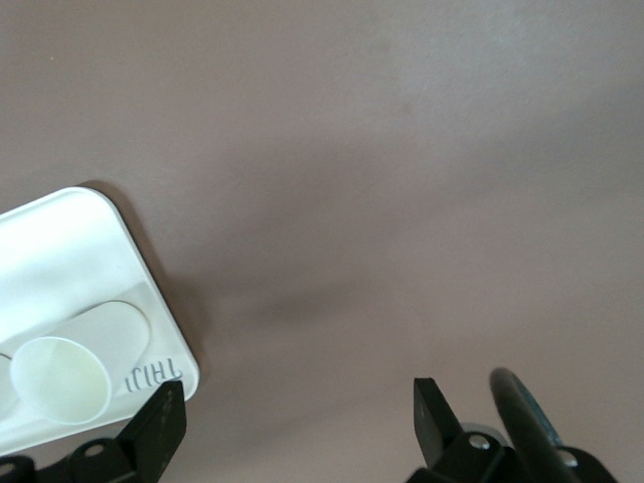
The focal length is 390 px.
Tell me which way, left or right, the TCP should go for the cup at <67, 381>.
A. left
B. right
A. left
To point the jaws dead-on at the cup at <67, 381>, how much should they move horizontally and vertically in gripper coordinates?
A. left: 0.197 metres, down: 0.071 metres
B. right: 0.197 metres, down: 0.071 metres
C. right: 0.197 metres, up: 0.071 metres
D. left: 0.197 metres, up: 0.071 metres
A. left: 0.197 metres, down: 0.071 metres
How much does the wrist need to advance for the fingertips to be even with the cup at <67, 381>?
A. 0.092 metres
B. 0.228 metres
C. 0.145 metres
C. 0.145 metres
